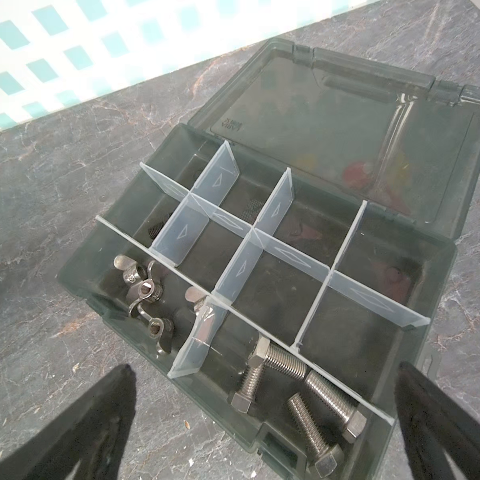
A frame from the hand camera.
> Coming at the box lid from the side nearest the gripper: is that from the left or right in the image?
left
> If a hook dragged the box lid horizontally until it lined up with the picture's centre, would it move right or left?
left
